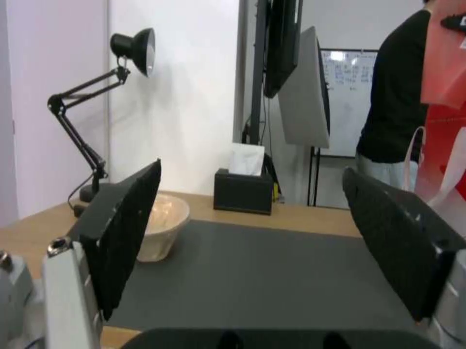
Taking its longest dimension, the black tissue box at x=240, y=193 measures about 7.7in.
